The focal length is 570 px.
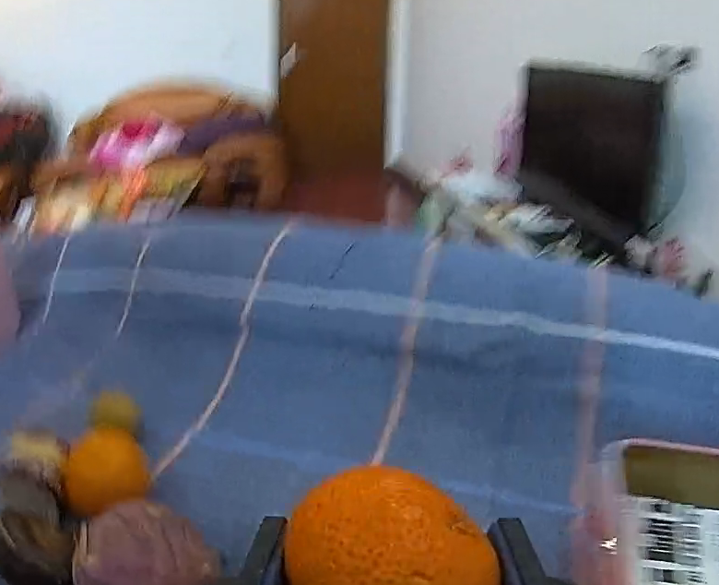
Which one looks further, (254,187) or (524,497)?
(254,187)

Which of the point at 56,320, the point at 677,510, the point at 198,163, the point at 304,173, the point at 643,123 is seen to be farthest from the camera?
the point at 304,173

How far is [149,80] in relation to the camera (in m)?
3.761

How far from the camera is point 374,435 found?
251 millimetres

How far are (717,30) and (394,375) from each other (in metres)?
1.461

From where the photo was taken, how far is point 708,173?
1.258 metres

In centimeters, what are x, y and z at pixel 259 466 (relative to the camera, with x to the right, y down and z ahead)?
(-4.4, 7.4, 23.5)

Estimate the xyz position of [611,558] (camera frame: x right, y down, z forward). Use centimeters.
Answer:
(7.0, 7.1, 13.2)

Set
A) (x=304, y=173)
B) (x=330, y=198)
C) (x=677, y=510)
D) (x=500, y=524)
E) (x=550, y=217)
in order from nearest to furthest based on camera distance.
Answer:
(x=500, y=524) → (x=677, y=510) → (x=550, y=217) → (x=330, y=198) → (x=304, y=173)

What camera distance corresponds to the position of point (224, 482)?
0.225 m

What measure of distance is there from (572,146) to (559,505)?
1662mm

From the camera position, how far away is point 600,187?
5.049 ft

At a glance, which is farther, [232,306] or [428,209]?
[428,209]

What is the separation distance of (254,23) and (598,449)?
421.2 cm

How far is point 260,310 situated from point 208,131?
330.8 cm

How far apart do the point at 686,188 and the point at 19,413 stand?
1.565m

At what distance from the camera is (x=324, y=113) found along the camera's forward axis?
4.141m

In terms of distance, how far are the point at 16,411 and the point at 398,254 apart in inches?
8.98

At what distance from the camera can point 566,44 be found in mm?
1890

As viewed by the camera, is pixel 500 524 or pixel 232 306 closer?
pixel 500 524

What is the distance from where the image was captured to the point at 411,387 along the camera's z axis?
10.45 inches

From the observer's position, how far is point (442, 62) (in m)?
3.217

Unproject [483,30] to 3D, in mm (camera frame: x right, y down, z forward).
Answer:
(597, -1342, 2606)
